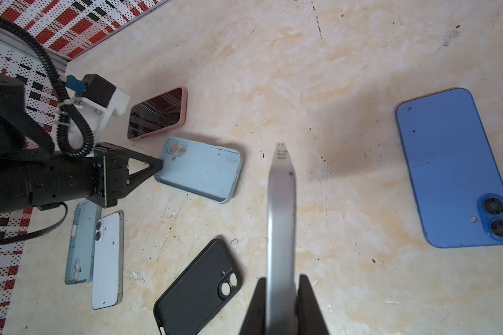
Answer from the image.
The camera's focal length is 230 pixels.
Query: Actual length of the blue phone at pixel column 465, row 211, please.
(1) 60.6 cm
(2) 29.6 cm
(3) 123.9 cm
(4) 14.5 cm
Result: (4)
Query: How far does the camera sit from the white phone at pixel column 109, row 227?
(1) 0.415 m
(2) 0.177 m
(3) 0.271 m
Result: (1)
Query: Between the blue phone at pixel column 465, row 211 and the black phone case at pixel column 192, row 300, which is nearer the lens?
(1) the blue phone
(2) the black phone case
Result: (1)
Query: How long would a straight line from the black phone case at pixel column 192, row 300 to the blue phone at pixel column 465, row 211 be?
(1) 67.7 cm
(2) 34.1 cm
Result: (2)
